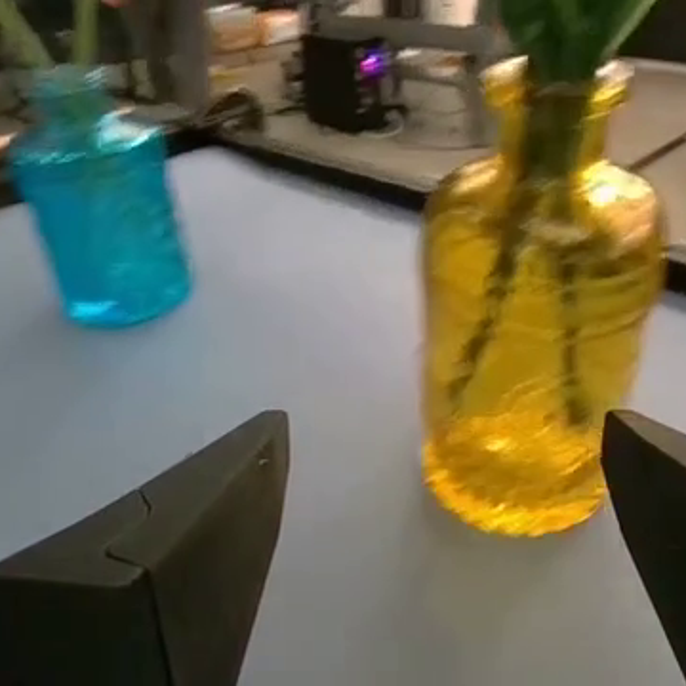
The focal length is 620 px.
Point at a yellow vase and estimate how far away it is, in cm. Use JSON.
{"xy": [544, 244], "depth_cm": 14.1}
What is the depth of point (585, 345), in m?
0.153
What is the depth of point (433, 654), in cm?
16.0
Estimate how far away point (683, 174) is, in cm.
271.3
